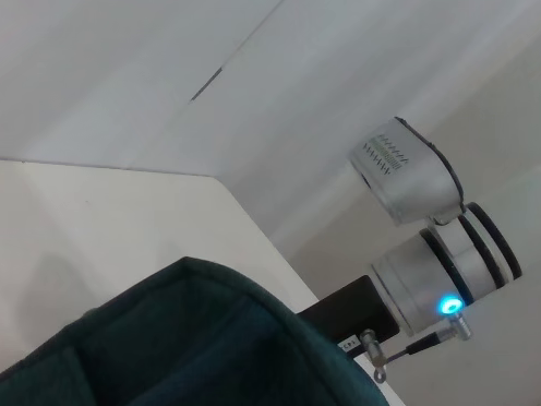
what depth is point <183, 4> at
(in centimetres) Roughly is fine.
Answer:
Roughly 52 cm from the viewpoint.
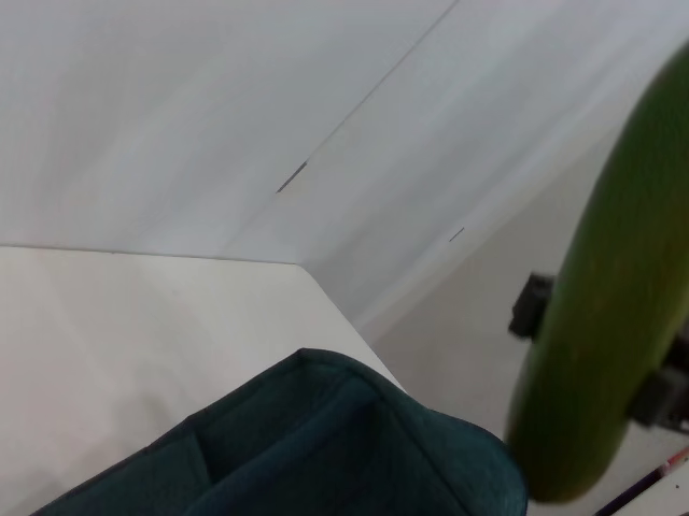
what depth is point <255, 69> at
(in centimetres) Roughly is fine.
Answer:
Roughly 49 cm from the viewpoint.
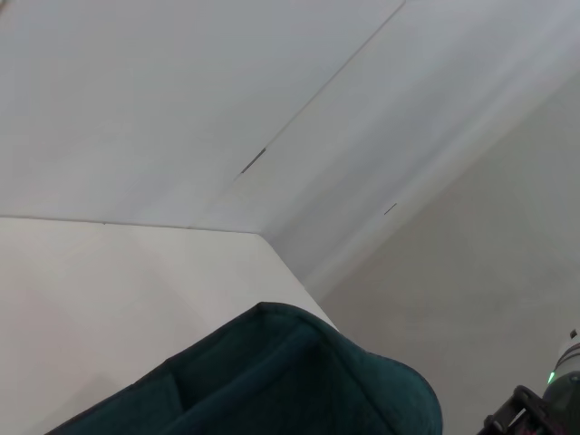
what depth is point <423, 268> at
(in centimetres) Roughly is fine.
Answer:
Roughly 168 cm from the viewpoint.
